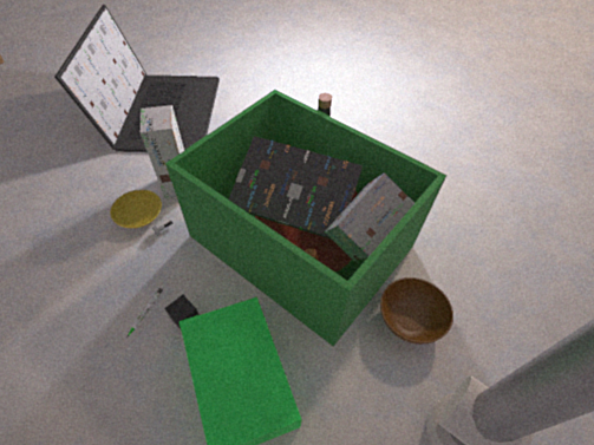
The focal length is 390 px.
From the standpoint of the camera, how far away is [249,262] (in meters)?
0.729

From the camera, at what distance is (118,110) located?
1.064 meters

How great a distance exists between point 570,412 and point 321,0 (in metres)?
1.635

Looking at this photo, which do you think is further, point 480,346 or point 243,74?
point 243,74

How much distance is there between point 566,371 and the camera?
0.365m

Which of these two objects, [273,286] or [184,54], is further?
[184,54]

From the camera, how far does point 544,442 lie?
63.0 cm

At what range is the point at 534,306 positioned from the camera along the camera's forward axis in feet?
2.575

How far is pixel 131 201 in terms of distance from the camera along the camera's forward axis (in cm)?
91.6

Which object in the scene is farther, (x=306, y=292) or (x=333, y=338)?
(x=333, y=338)

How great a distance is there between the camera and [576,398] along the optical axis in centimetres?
36.6

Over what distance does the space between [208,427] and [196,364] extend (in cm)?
10.2

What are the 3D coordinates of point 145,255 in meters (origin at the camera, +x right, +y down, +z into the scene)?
(-0.330, 0.073, 0.833)

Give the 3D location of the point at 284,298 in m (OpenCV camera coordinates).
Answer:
(-0.025, 0.144, 0.727)

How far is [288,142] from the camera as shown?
908mm

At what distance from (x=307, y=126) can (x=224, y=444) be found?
613 millimetres

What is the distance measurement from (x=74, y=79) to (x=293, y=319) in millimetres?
754
